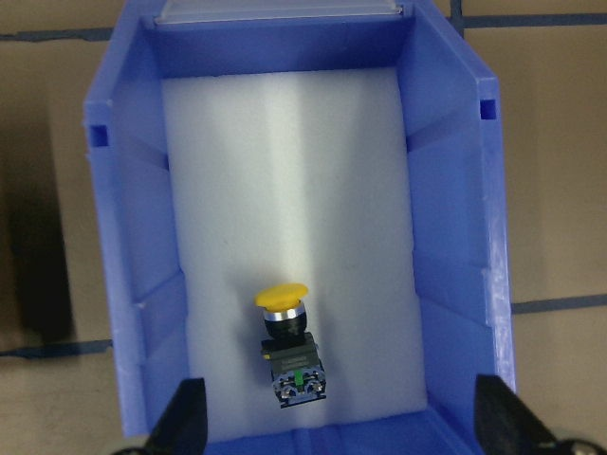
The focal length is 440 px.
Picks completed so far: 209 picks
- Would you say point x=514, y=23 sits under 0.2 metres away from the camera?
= no
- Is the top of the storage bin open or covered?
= Open
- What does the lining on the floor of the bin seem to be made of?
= It seems to be made of soft foam.
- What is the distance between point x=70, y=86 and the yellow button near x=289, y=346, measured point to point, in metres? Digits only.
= 0.256
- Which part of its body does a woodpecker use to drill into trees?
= A woodpecker uses its beak to drill into trees.
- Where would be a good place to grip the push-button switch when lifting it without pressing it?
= By the sides of its body
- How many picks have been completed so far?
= So far, 209 picks have been completed.
